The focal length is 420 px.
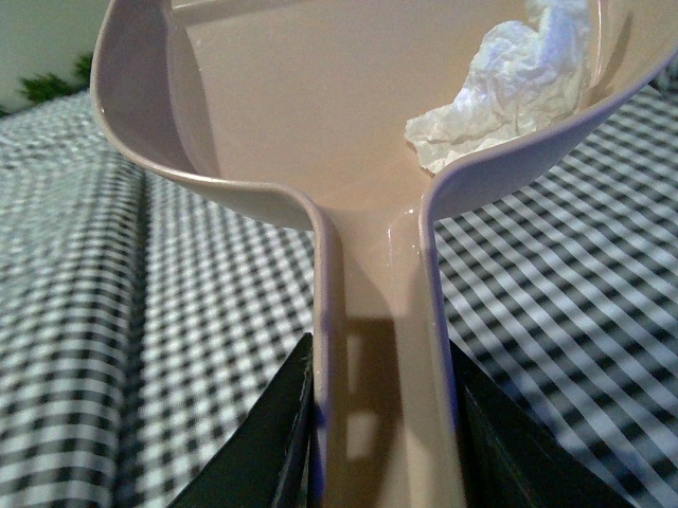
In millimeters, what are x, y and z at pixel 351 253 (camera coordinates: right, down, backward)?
(3, -2, -108)

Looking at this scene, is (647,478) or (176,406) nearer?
(647,478)

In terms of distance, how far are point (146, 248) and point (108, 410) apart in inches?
10.26

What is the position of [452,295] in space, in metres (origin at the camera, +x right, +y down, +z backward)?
(0.094, 0.030, -0.349)

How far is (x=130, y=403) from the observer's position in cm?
36.3

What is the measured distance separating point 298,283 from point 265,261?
6.2 centimetres

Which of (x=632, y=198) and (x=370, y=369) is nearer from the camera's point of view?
(x=370, y=369)

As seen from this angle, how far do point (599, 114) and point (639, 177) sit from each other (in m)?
0.373

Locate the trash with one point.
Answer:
(507, 80)

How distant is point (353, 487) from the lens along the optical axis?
3.28 inches

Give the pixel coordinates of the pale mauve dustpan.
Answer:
[277, 96]

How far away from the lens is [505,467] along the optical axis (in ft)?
0.213

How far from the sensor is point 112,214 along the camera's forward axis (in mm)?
546

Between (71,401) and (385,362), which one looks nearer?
(385,362)

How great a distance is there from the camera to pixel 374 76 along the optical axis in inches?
7.35

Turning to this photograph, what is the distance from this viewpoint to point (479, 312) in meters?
0.330

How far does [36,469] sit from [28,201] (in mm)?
485

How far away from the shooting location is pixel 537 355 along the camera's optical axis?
292 mm

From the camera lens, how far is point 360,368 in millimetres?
93
